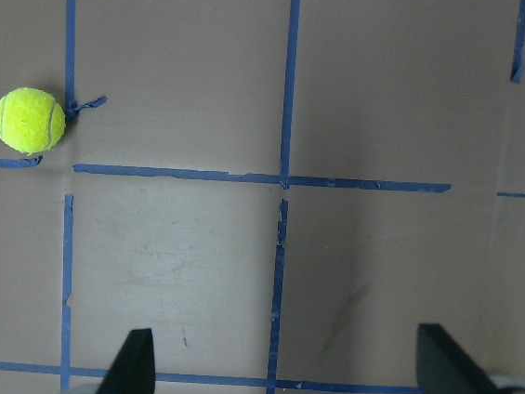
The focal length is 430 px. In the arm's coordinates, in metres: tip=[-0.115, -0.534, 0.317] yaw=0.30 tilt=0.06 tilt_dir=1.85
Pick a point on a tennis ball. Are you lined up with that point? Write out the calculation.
Tennis ball: at (28, 121)
Going straight down, the gripper lands at: (262, 219)
Offset right in the image ≈ -0.224 m
Offset up in the image ≈ 0.109 m
Image right, in the arm's axes = (cos(yaw), sin(yaw)) = (cos(0.30), sin(0.30)) = (0.955, 0.296)
Image up, in the arm's axes = (-sin(yaw), cos(yaw)) = (-0.296, 0.955)
Move = offset right × image right + offset up × image up = -0.224 × (0.955, 0.296) + 0.109 × (-0.296, 0.955) = (-0.246, 0.038) m
Target = tip + move = (-0.115, -0.534) + (-0.246, 0.038) = (-0.361, -0.496) m
Length of the move = √((-0.246)² + 0.038²) = 0.249 m
Lined up (within 0.02 m)? 0.249 ≥ 0.02, so no
